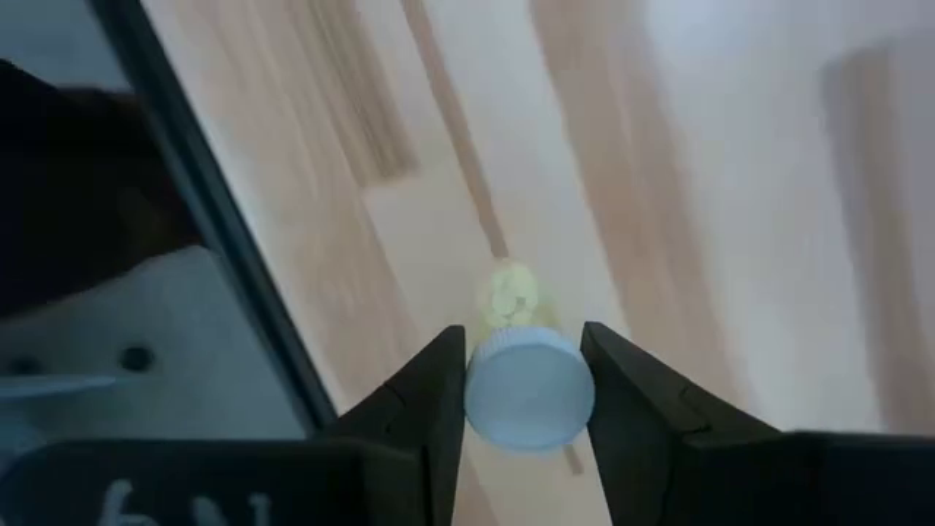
true width of the white cap: 25 mm
range to the white cap: 94 mm
